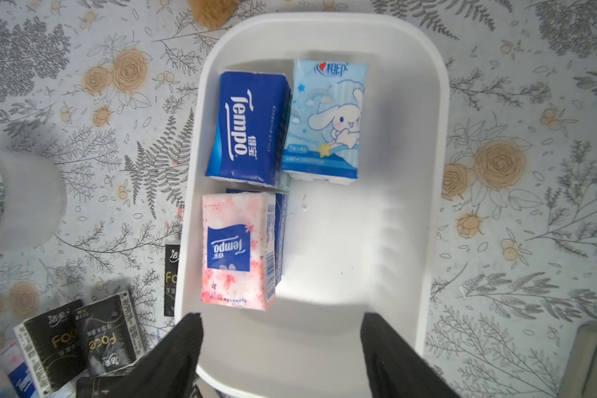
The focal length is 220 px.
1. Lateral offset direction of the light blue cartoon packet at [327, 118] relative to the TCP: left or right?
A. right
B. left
A
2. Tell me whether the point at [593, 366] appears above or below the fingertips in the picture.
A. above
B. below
B
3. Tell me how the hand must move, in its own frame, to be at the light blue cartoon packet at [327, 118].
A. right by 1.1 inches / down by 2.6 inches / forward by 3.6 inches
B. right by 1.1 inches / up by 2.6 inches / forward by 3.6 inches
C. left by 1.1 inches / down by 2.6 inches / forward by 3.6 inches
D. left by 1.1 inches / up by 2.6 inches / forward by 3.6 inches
B
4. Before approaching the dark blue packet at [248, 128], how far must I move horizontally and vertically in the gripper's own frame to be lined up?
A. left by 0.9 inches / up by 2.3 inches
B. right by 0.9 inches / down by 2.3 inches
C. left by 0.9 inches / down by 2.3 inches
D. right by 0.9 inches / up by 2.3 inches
A
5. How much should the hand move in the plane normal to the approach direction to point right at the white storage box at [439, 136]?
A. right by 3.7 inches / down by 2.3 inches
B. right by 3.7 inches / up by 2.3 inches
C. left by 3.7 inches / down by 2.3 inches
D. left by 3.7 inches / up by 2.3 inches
B
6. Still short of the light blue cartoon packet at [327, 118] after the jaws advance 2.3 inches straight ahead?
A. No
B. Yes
B
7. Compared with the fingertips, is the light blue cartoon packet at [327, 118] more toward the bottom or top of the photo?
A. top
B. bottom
A
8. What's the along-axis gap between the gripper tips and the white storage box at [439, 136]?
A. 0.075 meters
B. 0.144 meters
A
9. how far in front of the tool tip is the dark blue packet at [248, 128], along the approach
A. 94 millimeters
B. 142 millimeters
A
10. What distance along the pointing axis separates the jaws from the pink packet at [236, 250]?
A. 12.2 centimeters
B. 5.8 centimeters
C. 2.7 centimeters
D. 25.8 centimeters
B
